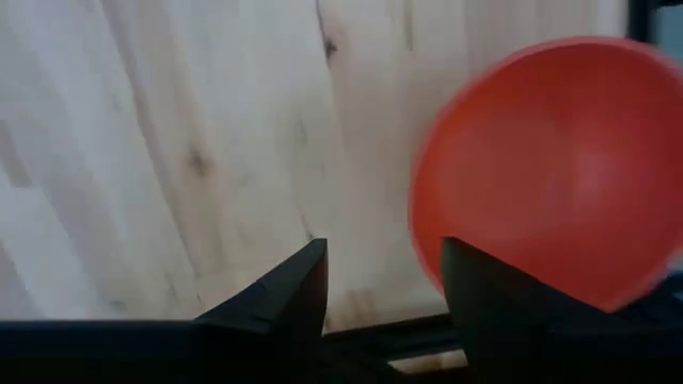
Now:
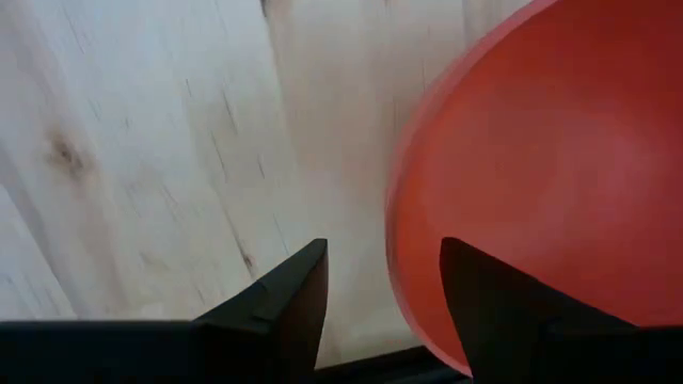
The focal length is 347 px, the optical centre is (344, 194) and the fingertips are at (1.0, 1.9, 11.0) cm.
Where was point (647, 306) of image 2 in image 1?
[622, 276]
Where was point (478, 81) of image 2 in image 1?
[476, 105]
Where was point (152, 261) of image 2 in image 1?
[245, 238]
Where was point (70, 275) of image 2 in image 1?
[193, 247]
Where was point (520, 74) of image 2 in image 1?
[509, 102]
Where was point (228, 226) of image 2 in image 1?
[298, 212]
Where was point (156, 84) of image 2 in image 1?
[255, 112]
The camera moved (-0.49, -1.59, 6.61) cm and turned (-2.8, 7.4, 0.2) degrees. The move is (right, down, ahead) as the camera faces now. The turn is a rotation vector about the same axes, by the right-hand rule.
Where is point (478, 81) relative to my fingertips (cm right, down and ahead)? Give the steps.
In image 1: (476, 105)
Lens distortion: small
With the camera's turn undone = (476, 105) rotated by (2.8, -7.4, -0.2) degrees = (428, 90)
Disparity in x = 428 - 478 = -50 px
Pixels from centre = 428 - 344 = 84 px
Depth = (focal length * move right - pixels from centre * move ahead) / disparity = (347 * (-0.49) - 84 * 6.61) / (-50) = (-170.03 - 555.24) / (-50) = -725.27 / (-50) = 14.5 cm
Right of the camera = (x - centre x) * depth / focal length = (478 - 344) * 14.5 / 347 = 5.6 cm
Down from the camera = (y - centre y) * depth / focal length = (81 - 194) * 14.5 / 347 = -4.7 cm
Offset = (right, down, depth) - fingertips = (5.6, -4.7, 14.5) - (1.0, 1.9, 11.0) = (4.6, -6.6, 3.5) cm
Would closing now pinch that exact spot? no
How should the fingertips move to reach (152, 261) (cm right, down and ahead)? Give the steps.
In image 1: (245, 238)
Lens distortion: small
With the camera's turn undone = (245, 238) rotated by (2.8, -7.4, -0.2) degrees = (195, 223)
Disparity in x = 195 - 152 = 43 px
Pixels from centre = 195 - 344 = -149 px
Depth = (focal length * move right - pixels from centre * move ahead) / disparity = (347 * (-0.49) - (-149) * 6.61) / 43 = (-170.03 - (-984.89)) / 43 = 814.86 / 43 = 19.0 cm
Right of the camera ≈ -10.7 cm
Down from the camera ≈ 3.7 cm
Offset = (right, down, depth) - fingertips = (-10.7, 3.7, 19.0) - (1.0, 1.9, 11.0) = (-11.7, 1.8, 8.0) cm
Would closing now pinch that exact spot? no
